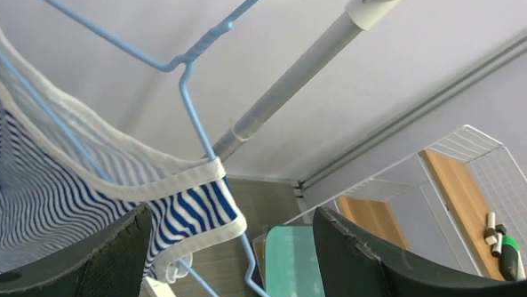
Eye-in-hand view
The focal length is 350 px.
> Looking at the image, how far left or right of the fingertips is the blue garment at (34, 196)?
left: 19.0cm
> Estimate the camera's range to the blue garment.
32.2cm
